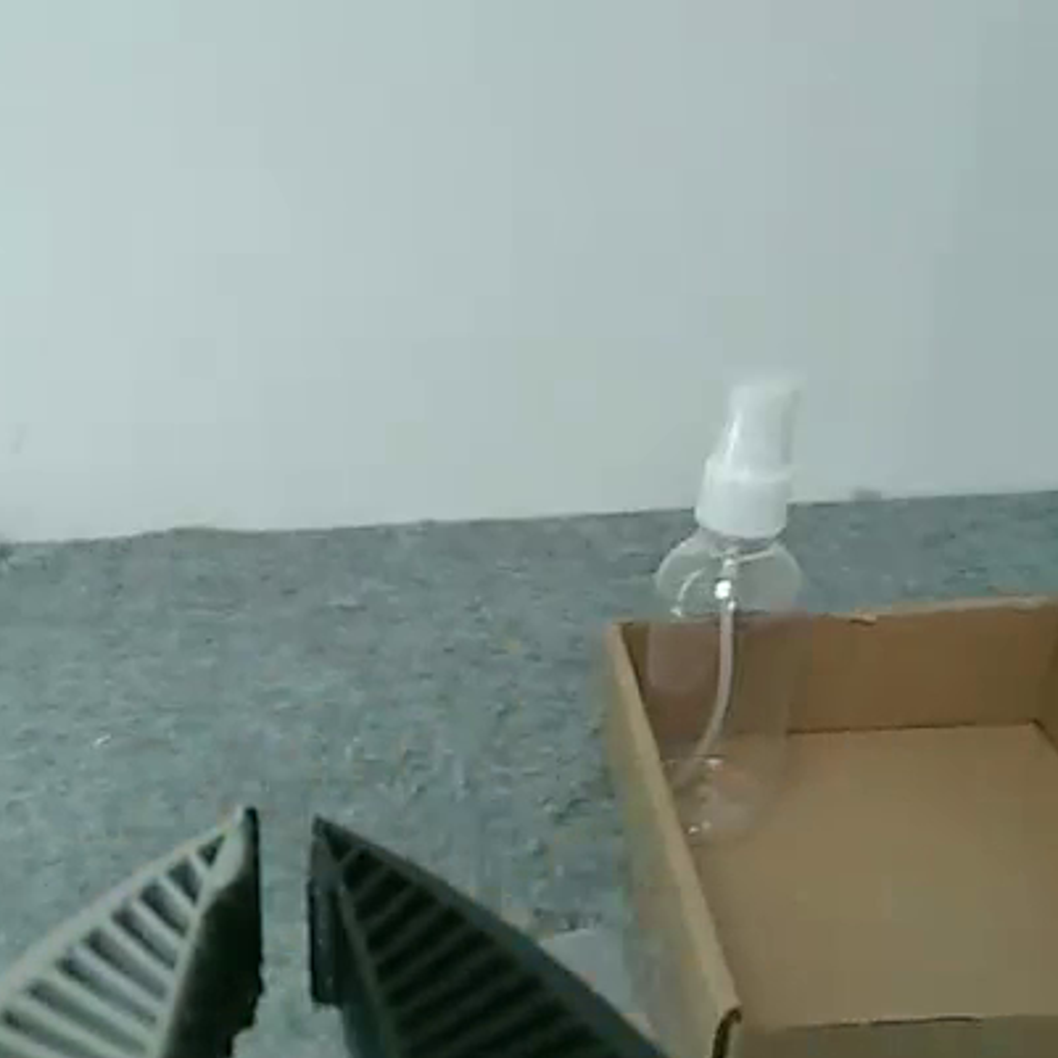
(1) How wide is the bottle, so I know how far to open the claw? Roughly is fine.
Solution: 0.04 meters
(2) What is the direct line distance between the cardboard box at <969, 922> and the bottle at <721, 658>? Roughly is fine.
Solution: 0.10 meters
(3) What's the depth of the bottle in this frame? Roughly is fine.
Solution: 0.34 meters
